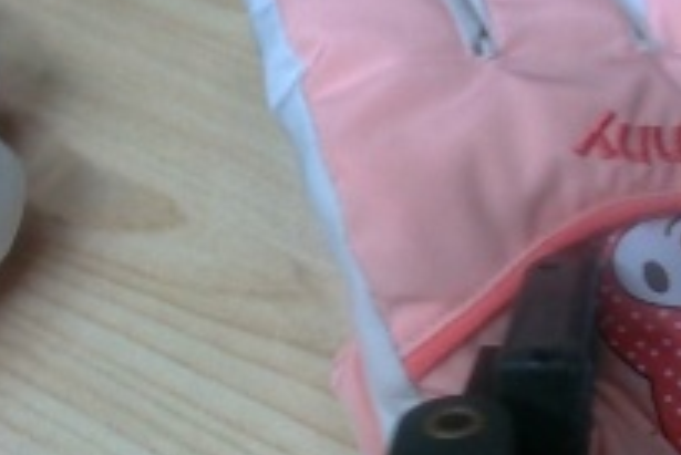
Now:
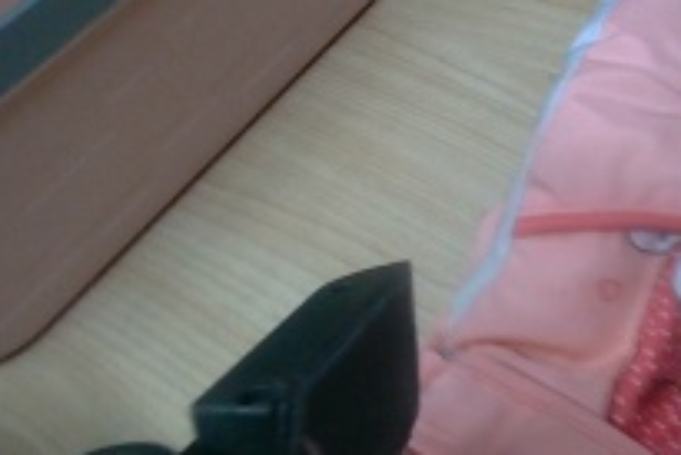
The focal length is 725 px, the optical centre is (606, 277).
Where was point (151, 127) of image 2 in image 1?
out of view
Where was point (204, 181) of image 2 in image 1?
out of view
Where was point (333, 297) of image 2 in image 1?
on the gripper
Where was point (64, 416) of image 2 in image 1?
out of view
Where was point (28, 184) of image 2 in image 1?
out of view
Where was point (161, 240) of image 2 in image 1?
out of view
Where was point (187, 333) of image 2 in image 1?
out of view
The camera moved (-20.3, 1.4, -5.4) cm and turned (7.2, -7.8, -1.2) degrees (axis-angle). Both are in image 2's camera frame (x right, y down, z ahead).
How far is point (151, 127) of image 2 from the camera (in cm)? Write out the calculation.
Same point in image 1: out of view, so can't triangulate
Estimated depth ≈ 26.4 cm
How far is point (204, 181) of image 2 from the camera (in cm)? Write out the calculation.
Same point in image 1: out of view, so can't triangulate
Estimated depth ≈ 29.1 cm
